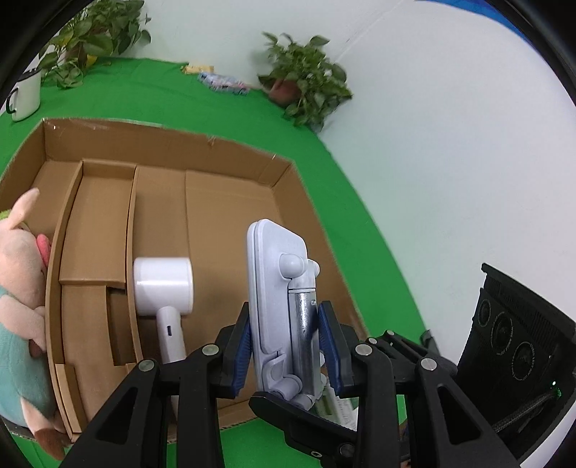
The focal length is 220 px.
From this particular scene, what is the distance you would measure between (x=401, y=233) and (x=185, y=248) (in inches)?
24.03

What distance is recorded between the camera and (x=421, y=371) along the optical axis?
0.060 metres

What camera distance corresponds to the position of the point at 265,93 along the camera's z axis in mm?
868

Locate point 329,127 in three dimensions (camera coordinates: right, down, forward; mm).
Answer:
(183, -522, 840)

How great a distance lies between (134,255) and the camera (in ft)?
0.704

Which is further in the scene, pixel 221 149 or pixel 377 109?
pixel 377 109

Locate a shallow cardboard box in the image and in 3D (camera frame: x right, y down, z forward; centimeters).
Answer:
(230,151), at (-9.2, -15.8, 32.8)

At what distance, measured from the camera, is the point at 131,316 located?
0.445 ft

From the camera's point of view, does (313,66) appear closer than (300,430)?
No

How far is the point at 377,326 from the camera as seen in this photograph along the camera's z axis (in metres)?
0.410

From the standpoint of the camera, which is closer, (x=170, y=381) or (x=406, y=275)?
(x=170, y=381)

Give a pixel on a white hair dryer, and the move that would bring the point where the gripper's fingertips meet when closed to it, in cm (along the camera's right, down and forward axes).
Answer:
(164, 288), offset (-10.8, 0.0, 4.1)

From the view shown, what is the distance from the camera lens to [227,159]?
0.339 m

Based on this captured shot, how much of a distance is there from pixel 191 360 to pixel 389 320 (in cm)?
47.6

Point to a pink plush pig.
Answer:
(18, 288)

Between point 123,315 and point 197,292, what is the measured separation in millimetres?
94

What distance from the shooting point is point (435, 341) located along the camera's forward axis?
49.8 centimetres

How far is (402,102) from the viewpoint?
57.1cm

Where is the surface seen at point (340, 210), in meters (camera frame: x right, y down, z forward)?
(0.144, -0.104, 0.582)

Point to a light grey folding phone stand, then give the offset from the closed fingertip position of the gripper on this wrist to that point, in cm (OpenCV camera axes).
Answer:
(279, 288), offset (-0.4, -1.5, -2.1)

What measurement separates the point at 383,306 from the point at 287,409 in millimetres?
447
